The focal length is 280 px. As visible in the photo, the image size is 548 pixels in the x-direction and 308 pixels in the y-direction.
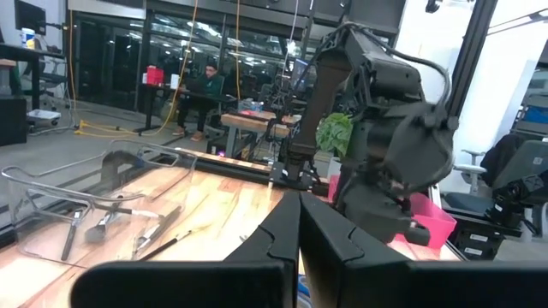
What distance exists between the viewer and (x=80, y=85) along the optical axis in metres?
4.625

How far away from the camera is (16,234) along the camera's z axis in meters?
0.364

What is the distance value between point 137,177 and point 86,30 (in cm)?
514.1

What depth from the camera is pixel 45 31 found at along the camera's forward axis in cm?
361.7

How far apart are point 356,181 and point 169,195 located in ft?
1.062

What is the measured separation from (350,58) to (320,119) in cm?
25.9

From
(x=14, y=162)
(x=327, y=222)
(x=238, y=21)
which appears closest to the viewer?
(x=327, y=222)

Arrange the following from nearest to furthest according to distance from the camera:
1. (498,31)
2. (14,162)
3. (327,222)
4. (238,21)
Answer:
(327,222) < (14,162) < (498,31) < (238,21)

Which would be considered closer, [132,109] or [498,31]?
[498,31]

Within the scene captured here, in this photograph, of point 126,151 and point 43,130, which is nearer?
point 126,151

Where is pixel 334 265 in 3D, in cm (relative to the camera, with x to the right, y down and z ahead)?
(1.3, 2.5, 6.4)

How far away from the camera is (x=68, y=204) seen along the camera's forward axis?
1.116 ft

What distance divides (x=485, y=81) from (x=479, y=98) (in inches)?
9.11

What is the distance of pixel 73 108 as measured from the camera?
14.963 feet

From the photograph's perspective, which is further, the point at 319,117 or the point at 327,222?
the point at 319,117

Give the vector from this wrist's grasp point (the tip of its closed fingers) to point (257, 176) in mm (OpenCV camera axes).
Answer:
(-66, 40, 728)

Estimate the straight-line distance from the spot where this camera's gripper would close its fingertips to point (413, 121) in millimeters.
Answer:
203

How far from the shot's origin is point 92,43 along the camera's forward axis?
4.526 meters

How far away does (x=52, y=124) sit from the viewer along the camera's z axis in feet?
12.168

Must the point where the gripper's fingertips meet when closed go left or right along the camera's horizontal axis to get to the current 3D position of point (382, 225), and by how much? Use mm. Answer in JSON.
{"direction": "right", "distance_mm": 100}

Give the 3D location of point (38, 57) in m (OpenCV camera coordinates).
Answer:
(-3.079, -1.291, 3.569)

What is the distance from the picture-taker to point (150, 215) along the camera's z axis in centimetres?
42.7

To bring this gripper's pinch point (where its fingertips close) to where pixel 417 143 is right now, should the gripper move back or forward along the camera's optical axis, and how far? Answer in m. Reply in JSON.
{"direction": "forward", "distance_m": 0.153}

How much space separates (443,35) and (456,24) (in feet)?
0.663

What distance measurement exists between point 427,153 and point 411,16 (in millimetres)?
4686

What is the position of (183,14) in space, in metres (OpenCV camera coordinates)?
(-1.473, -2.271, 4.404)

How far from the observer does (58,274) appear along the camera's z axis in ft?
1.131
